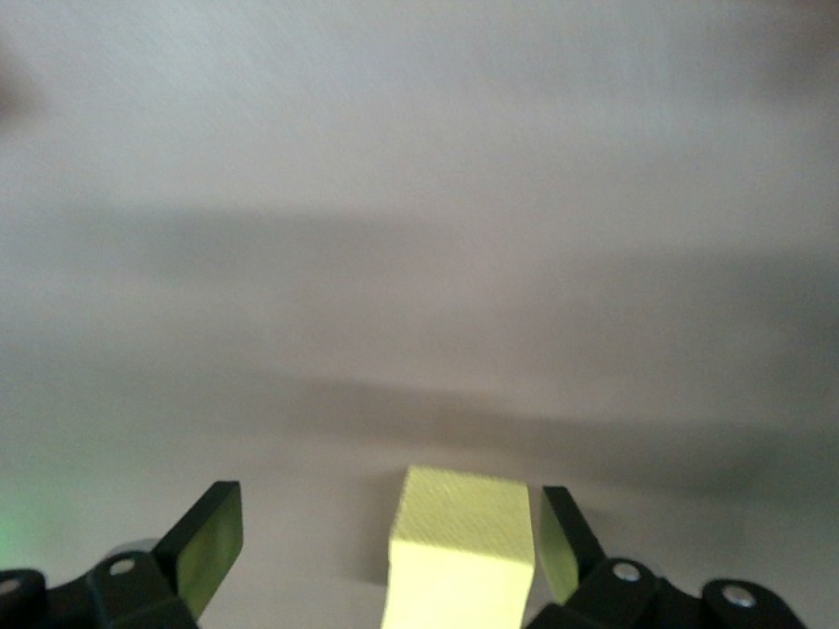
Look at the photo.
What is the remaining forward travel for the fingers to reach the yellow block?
0.046 meters

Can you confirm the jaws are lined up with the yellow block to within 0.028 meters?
no

